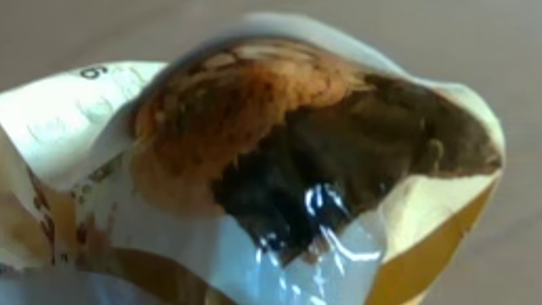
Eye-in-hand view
### Please report the distance between the lens and pixel (519,59). Give it in inches. Leave out the unit.
11

### How far does pixel (425,62) sit from pixel (484,34), in inches? Leave out the unit.
1

### I'd like to know the distance between pixel (480,293) and pixel (467,74). Give it in inches. Leave out the unit.
4

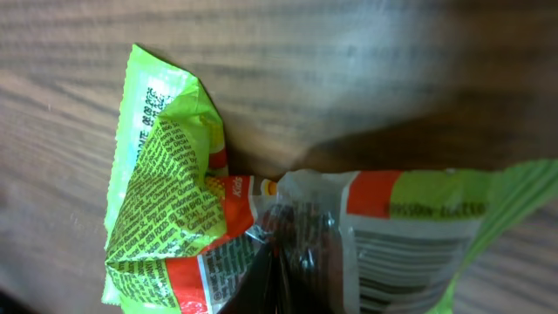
### Please report the distance between the lens and pixel (309,79). Give it in inches. Leave out the unit.
3

### How far does pixel (431,114) sit from pixel (246,176), in inches? Leave out the unit.
2

### I'd like to know the distance between pixel (449,154) and pixel (151,126). Give it in inches. Leave out the unit.
4

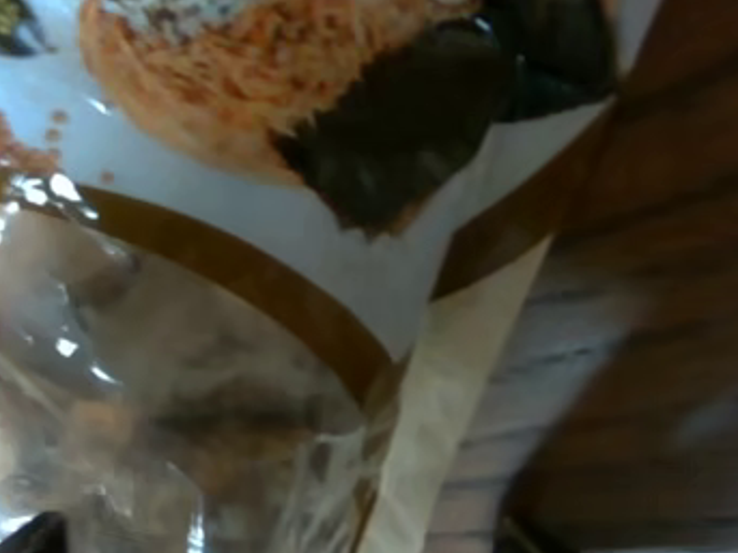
### Please report the distance between the lens and pixel (334,431). Give it in inches. Leave out the unit.
3

### How far does pixel (556,519) sit from pixel (341,63), in inches? Leave out the unit.
3

### I'd like to know the distance between pixel (63,416) and pixel (530,270). Give it in inches. Leave out the unit.
2

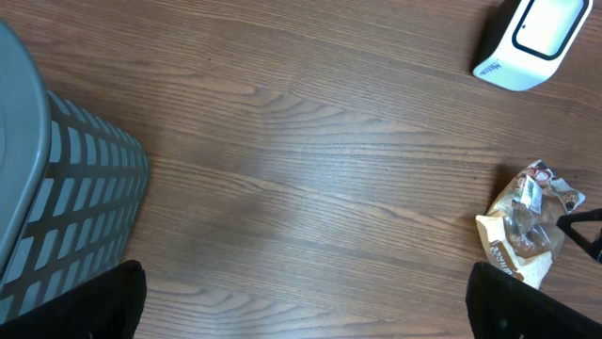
### Please report the distance between the lens and pixel (203,231). Give it in inches. Leave out the unit.
16

### How far does pixel (69,121) sit from pixel (203,231), in inches? Leave out the unit.
10

### I'd like to know the distance between pixel (76,260) and pixel (495,76). Give it in inches. Leave out the unit.
22

